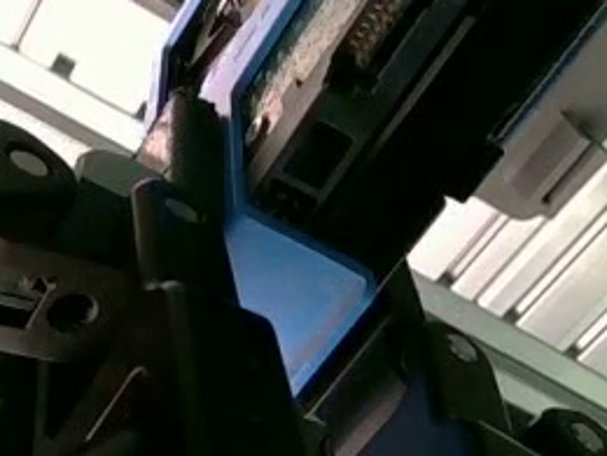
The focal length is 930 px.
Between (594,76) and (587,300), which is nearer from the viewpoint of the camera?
(594,76)

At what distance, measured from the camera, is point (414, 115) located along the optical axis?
0.425 ft

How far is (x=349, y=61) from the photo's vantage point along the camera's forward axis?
12.8cm

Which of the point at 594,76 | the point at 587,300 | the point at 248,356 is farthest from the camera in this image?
the point at 587,300

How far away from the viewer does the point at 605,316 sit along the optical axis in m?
0.45

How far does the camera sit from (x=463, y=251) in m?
0.43

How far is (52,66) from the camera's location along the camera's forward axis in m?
0.38

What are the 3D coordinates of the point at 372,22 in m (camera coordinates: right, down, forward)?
(0.009, -0.027, 0.127)

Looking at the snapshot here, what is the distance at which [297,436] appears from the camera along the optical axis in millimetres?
85

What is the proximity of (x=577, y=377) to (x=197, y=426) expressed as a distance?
423 millimetres

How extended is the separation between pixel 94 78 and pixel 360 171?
10.48 inches

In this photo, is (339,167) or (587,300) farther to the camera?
(587,300)

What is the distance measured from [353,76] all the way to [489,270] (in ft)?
1.05

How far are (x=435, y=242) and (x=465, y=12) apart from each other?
307mm

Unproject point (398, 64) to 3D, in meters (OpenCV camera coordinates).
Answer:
(0.012, -0.022, 0.128)

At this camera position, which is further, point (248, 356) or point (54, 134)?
point (54, 134)

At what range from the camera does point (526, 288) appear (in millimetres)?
443

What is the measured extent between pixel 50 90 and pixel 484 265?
0.687 feet

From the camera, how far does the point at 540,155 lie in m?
0.39

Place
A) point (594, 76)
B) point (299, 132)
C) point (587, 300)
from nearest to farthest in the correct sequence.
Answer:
1. point (299, 132)
2. point (594, 76)
3. point (587, 300)

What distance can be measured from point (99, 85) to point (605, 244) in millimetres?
237

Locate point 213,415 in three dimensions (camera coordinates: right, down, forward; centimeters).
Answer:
(-0.8, 1.7, 8.1)

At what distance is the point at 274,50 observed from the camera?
0.15 metres
